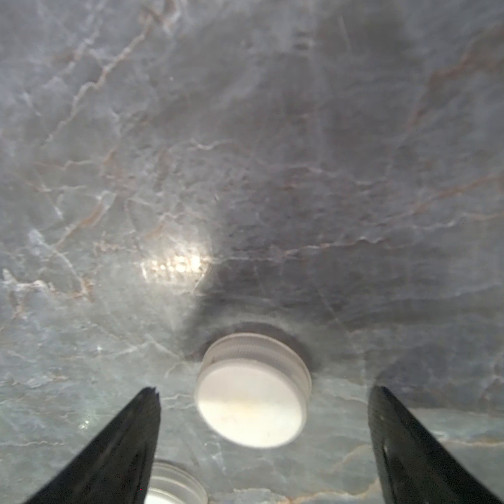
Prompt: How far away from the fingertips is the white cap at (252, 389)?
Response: 9 millimeters

